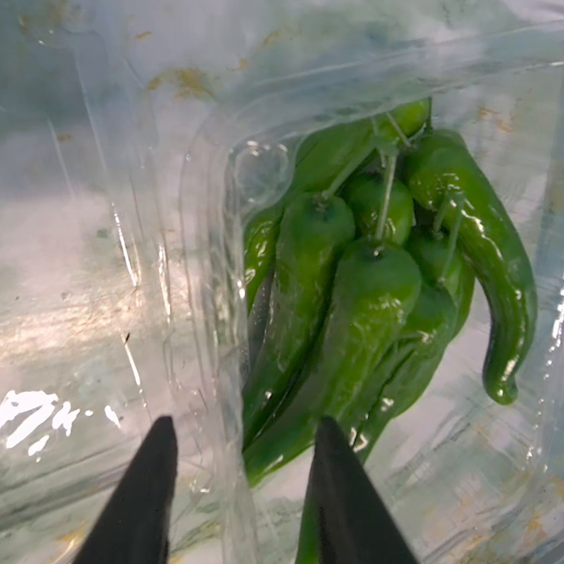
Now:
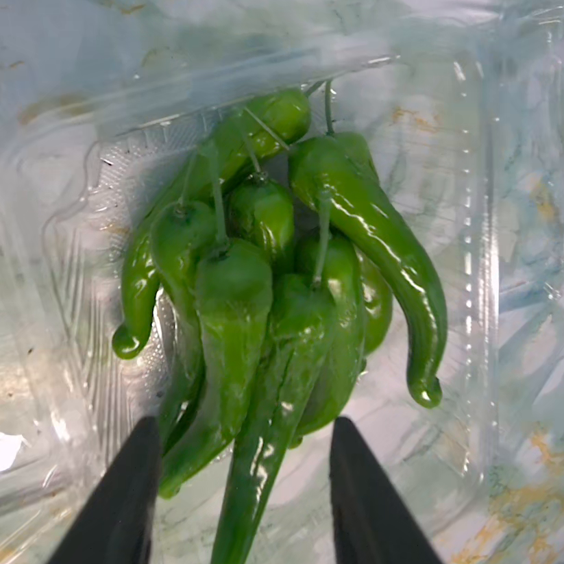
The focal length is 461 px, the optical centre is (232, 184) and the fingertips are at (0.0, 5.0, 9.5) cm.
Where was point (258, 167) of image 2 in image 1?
[385, 164]
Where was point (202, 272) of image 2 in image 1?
[347, 270]
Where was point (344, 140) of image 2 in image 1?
[455, 140]
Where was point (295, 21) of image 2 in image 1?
[407, 12]
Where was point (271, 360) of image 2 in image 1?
[386, 358]
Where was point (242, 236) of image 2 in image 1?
[365, 232]
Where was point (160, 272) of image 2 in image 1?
[278, 263]
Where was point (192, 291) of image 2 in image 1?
[321, 287]
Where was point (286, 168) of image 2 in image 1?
[399, 162]
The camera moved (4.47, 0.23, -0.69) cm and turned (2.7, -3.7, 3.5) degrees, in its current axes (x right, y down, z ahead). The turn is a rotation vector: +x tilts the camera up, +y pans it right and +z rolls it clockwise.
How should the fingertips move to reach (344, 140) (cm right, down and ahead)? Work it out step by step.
Match in image 1: (455, 140)
Lens distortion: small
With the camera's turn undone = (455, 140) rotated by (-2.7, 3.7, -3.5) degrees = (489, 146)
Shift in x = 489 - 344 = 145 px
Pixels from centre = 489 - 232 = 257 px
Depth = (focal length * move right - pixels from centre * move ahead) / shift = (461 * 4.47 - 257 * (-0.69)) / 145 = (2060.67 - (-177.33)) / 145 = 2238 / 145 = 15.4 cm
Right of the camera = (x - centre x) * depth / focal length = (344 - 232) * 15.4 / 461 = 3.7 cm
Down from the camera = (y - centre y) * depth / focal length = (140 - 184) * 15.4 / 461 = -1.5 cm
Offset = (right, down, depth) - fingertips = (3.7, -1.5, 15.4) - (0.0, 5.0, 9.5) = (3.7, -6.5, 5.9) cm
Is that point where the fingertips would close? no
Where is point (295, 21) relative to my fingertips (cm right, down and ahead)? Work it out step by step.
Match in image 1: (407, 12)
Lens distortion: small
With the camera's turn undone = (407, 12) rotated by (-2.7, 3.7, -3.5) degrees = (428, 21)
Shift in x = 428 - 295 = 133 px
Pixels from centre = 428 - 232 = 196 px
Depth = (focal length * move right - pixels from centre * move ahead) / shift = (461 * 4.47 - 196 * (-0.69)) / 133 = (2060.67 - (-135.24)) / 133 = 2195.91 / 133 = 16.5 cm
Right of the camera ≈ 2.2 cm
Down from the camera ≈ -5.5 cm
Offset = (right, down, depth) - fingertips = (2.2, -5.5, 16.5) - (0.0, 5.0, 9.5) = (2.2, -10.5, 7.0) cm
Is that point where the fingertips would close? no
